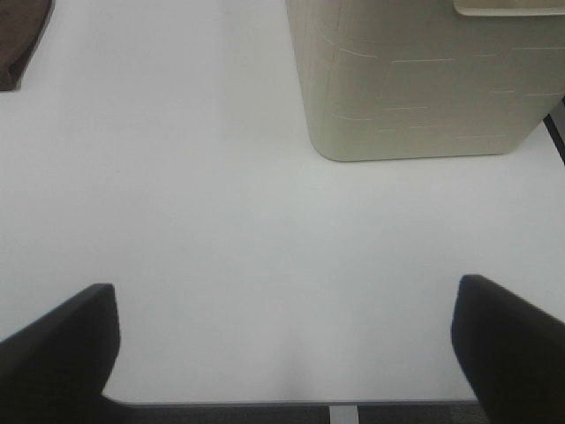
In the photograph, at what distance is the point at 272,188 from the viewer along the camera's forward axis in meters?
0.404

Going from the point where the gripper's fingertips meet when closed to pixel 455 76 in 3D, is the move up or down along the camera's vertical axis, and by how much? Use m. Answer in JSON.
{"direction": "up", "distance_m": 0.120}

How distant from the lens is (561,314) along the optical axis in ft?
1.152

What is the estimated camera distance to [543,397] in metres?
0.084

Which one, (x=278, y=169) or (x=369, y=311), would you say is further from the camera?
(x=278, y=169)

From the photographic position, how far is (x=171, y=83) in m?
0.473

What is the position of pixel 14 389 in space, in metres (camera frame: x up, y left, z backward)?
(-0.033, 0.046, -0.076)

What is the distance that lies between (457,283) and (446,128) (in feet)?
0.436

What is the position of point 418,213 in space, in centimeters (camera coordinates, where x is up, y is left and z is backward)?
(-1.5, -12.1, -39.7)

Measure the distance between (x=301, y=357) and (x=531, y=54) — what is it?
0.271 meters

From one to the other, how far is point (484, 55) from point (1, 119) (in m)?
0.433

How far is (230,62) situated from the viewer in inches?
19.51

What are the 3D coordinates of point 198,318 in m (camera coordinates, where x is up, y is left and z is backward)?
(-0.092, 0.064, -0.336)

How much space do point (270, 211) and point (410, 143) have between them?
14.2cm

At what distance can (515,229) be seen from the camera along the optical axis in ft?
1.286

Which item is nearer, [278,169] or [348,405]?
[348,405]

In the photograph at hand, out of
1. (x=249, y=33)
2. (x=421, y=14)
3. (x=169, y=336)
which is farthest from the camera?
(x=249, y=33)

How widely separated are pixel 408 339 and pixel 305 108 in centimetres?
23.8

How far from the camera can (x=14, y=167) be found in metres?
0.404

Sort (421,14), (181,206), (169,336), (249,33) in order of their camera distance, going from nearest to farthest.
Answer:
(421,14)
(169,336)
(181,206)
(249,33)

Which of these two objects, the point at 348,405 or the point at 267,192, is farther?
the point at 267,192

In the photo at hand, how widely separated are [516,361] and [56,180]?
1.305 feet

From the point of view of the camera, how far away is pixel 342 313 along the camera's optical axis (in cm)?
34.3

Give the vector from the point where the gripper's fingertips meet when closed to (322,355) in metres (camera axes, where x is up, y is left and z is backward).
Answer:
(-0.085, -0.029, -0.204)

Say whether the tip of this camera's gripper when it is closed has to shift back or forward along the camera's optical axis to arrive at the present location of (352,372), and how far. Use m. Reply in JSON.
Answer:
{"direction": "forward", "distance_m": 0.199}

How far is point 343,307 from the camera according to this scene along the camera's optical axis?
345mm

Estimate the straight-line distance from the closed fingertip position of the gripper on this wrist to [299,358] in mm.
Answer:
221
